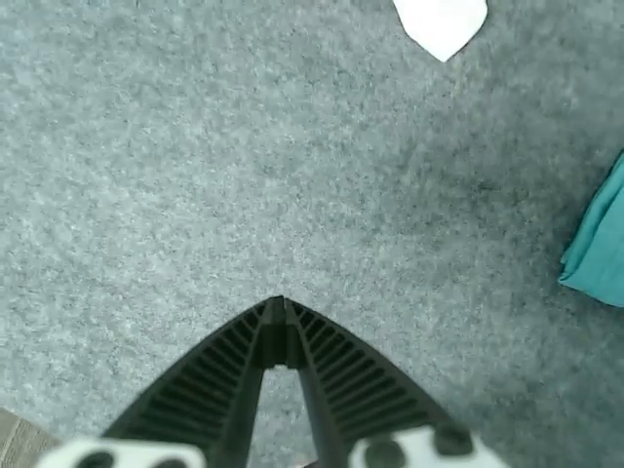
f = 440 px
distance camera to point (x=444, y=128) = 226 mm
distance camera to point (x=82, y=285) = 250 mm
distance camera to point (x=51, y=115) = 240 mm
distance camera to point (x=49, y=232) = 248 mm
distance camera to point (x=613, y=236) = 221 mm
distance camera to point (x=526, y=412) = 242 mm
